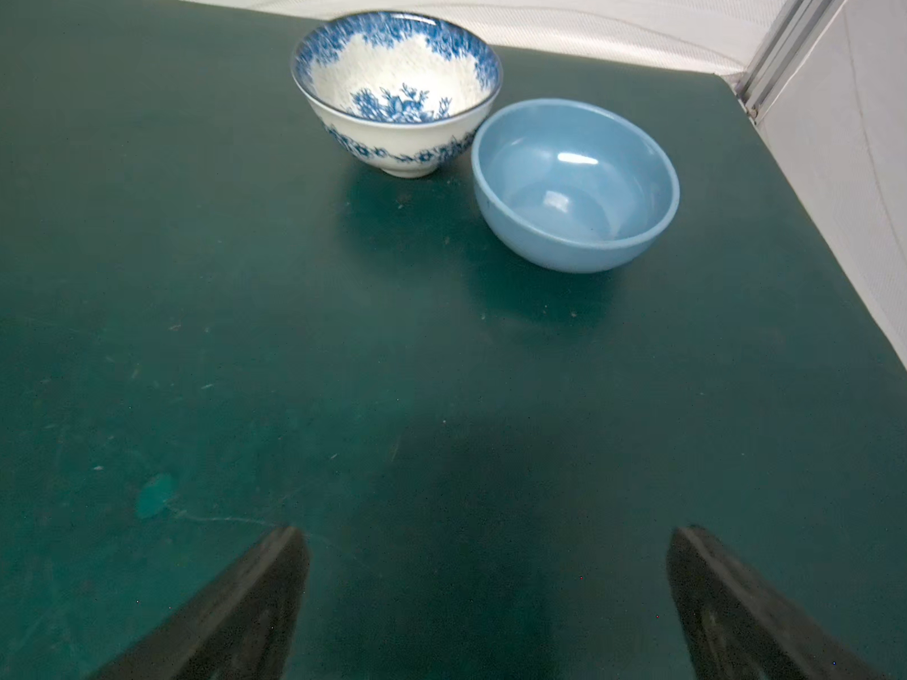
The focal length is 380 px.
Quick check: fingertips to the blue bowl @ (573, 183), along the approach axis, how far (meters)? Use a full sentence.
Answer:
Along where the gripper points, the separation between its tips and the blue bowl @ (573, 183) is 0.218 meters.
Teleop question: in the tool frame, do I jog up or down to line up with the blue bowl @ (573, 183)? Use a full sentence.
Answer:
In gripper coordinates, the vertical direction toward the blue bowl @ (573, 183) is up.
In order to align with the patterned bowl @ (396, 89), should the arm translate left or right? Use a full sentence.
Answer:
Measured against the claw, the patterned bowl @ (396, 89) lies left.
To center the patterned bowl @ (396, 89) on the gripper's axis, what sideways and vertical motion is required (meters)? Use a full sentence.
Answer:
The sideways and vertical offset from the gripper's axis to the patterned bowl @ (396, 89) is 0.061 meters to the left and 0.110 meters up.
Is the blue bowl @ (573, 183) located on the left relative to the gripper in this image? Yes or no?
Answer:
no
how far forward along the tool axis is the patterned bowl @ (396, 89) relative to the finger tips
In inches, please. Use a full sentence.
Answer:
In the pointing direction, the distance still to close between the jaws and the patterned bowl @ (396, 89) is 9.7 inches.
